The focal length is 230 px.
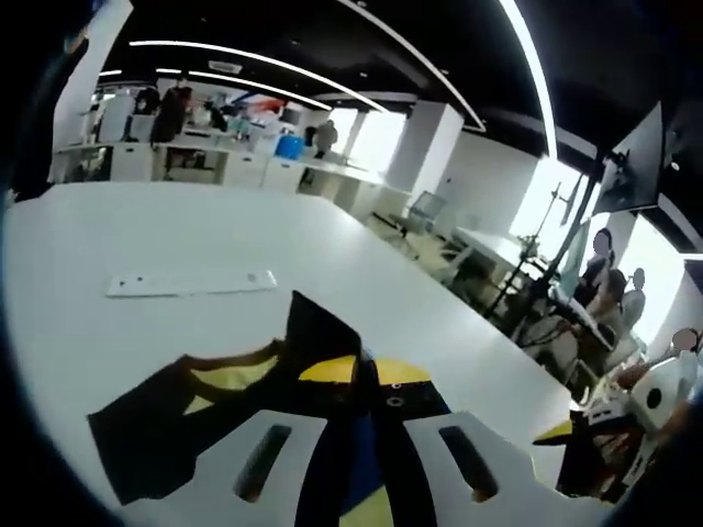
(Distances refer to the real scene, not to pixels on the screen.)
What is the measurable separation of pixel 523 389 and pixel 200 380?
0.517m

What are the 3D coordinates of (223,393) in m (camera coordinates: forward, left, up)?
(0.174, 0.137, -0.131)

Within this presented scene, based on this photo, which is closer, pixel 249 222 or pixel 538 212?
pixel 249 222

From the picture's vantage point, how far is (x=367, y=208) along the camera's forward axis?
10.214 feet

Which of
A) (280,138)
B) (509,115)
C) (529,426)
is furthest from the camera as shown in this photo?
(509,115)

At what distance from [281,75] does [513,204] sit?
6.112m

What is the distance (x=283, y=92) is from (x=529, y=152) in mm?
6093

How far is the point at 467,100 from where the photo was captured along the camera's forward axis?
301.6cm

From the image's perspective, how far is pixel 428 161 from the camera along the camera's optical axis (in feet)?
12.079

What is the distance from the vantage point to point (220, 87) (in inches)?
154.65

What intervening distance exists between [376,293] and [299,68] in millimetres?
5400

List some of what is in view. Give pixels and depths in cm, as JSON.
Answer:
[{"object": "white strip", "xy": [192, 283], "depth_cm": 28.6}]

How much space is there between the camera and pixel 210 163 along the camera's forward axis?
11.311ft

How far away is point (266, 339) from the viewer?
26.8cm

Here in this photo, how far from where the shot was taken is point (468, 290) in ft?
7.543

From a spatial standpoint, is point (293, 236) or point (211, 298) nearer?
point (211, 298)

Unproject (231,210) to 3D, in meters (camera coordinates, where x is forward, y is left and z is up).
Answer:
(0.563, 0.361, 0.140)

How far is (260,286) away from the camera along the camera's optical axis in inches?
13.96
